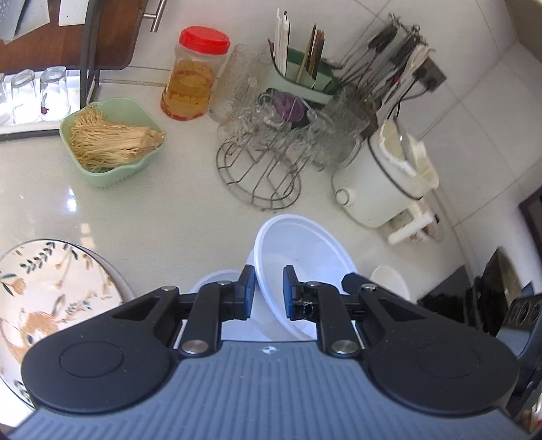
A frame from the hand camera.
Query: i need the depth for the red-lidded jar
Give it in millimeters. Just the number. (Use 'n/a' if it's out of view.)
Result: 380
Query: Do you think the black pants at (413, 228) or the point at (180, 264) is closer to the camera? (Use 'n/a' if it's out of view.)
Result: n/a
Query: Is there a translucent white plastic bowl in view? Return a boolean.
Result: True
